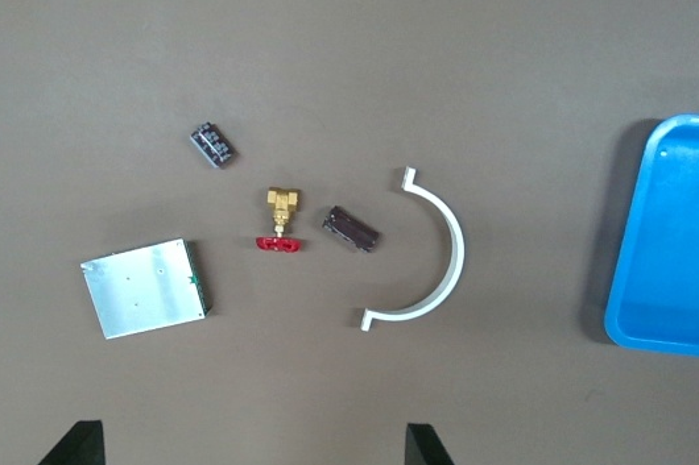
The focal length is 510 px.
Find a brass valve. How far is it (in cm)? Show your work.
Location: (280, 199)
Edge pixels: (278, 236), (283, 190)
Apparent span = √((283 − 278)² + (236 − 190)²) = 46 px
Real span ≈ 5.3 cm
Distance = focal length × real span / apparent span = 510 × 5.3 / 46 = 58.8 cm
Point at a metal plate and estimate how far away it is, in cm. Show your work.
Location: (145, 289)
Edge pixels: (94, 302), (197, 277)
Apparent span = √((197 − 94)² + (302 − 277)²) = 106 px
Real span ≈ 13.0 cm
Distance = focal length × real span / apparent span = 510 × 13.0 / 106 = 62.5 cm
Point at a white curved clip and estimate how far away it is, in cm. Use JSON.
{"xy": [438, 295], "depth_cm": 59.7}
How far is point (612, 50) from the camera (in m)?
0.553
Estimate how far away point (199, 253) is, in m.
0.630
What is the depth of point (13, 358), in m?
0.676
